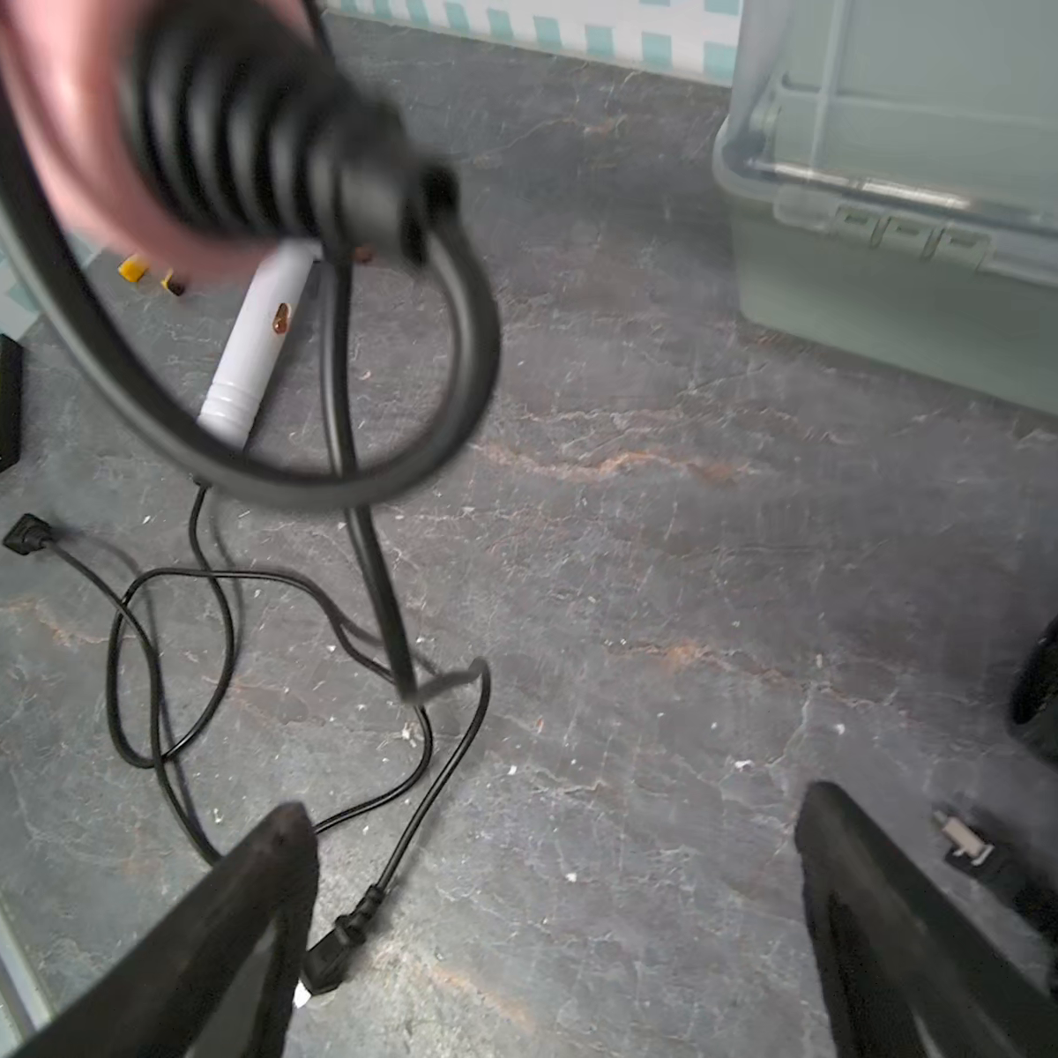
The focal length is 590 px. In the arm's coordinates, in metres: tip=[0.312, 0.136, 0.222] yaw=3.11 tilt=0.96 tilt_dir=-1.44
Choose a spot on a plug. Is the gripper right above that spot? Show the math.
Plug: pixel (327, 960)
Where the gripper would land: (649, 845)
Gap right in the image: about -0.160 m
Gap up in the image: about -0.047 m
Image right, in the arm's axes = (cos(yaw), sin(yaw)) = (cos(3.11), sin(3.11)) = (-1.000, 0.032)
Image up, in the arm's axes = (-sin(yaw), cos(yaw)) = (-0.032, -1.000)
Move = gap right * image right + gap up * image up = -0.160 * (-1.000, 0.032) + (-0.047) * (-0.032, -1.000) = (0.162, 0.042) m
Target = tip + move = (0.312, 0.136) + (0.162, 0.042) = (0.474, 0.178) m
Distance to move = sqrt(0.162^2 + 0.042^2) = 0.167 m
Lined up (within 0.02 m)? 0.167 >= 0.02, so no
